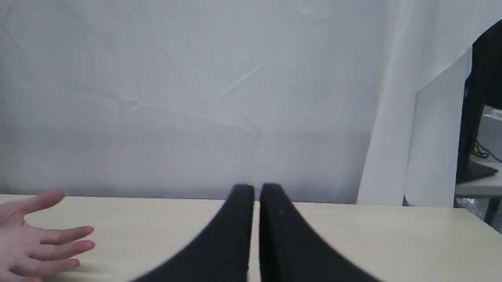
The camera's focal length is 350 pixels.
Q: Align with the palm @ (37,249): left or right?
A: left
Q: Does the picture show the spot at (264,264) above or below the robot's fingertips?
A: Below
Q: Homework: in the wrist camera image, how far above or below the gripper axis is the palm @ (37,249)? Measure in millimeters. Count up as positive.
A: -216
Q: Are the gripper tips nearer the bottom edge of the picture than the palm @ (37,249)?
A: No
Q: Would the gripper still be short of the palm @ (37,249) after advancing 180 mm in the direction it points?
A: Yes
